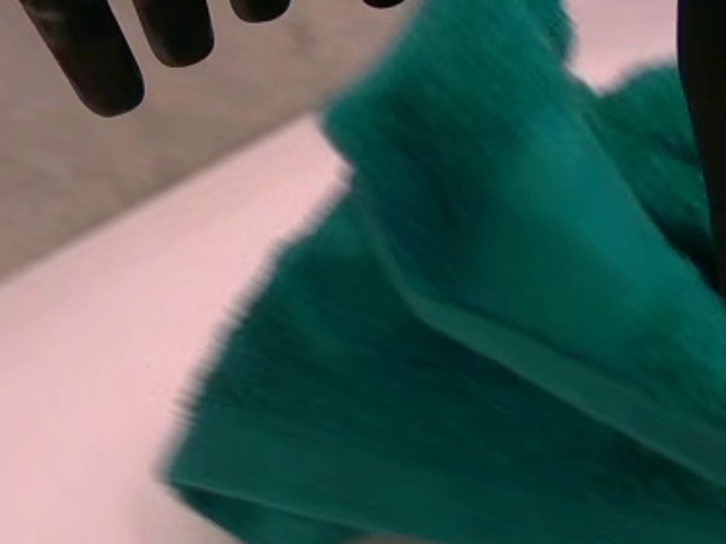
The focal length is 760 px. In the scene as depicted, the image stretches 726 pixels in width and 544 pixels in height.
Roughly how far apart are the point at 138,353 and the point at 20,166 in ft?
1.046

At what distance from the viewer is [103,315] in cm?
46.9

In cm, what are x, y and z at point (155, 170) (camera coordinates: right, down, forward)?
(-18.7, -9.2, 69.3)

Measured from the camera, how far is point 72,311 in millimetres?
500

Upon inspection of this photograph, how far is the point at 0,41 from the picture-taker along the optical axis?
2.003 feet

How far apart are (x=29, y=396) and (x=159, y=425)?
12.0cm

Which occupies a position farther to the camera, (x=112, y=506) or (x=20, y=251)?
(x=20, y=251)

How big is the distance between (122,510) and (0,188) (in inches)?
17.20

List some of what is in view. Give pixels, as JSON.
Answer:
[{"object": "towel", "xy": [549, 350]}]

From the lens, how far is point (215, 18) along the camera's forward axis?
68.8cm

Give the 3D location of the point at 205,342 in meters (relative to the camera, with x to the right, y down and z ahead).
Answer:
(-0.077, 0.035, 0.377)

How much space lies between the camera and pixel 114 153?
0.671 metres

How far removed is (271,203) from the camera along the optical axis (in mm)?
528

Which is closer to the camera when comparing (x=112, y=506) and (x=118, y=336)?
(x=112, y=506)

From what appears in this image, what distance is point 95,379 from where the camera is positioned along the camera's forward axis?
1.280ft

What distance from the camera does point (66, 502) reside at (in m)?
0.303

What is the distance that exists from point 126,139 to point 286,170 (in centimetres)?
17.5
